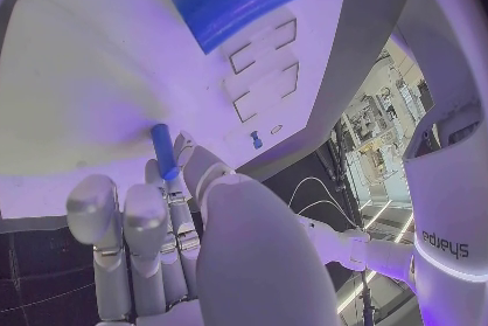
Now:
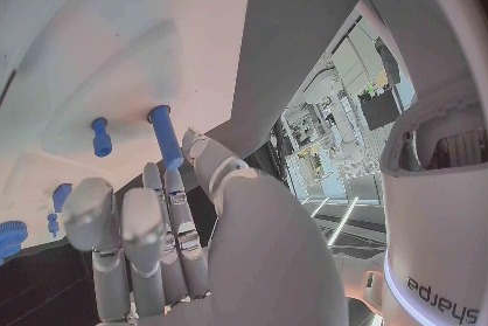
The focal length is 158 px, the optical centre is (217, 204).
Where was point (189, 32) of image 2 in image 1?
[296, 93]
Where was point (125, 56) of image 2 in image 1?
[274, 105]
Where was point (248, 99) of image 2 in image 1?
[316, 114]
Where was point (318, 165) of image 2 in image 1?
[380, 162]
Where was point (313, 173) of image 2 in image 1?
[375, 171]
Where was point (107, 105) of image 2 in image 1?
[259, 123]
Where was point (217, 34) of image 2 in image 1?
[307, 91]
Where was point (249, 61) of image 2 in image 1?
[319, 97]
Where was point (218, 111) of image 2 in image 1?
[300, 123]
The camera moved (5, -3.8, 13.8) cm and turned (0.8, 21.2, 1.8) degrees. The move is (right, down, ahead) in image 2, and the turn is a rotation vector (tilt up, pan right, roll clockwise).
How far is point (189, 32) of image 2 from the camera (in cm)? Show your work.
Match in image 1: (296, 93)
Lens distortion: too large to triangulate
Depth by eye ≈ 7.4 cm
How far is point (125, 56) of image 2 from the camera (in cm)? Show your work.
Match in image 1: (274, 105)
Lens distortion: too large to triangulate
Depth by eye ≈ 6.4 cm
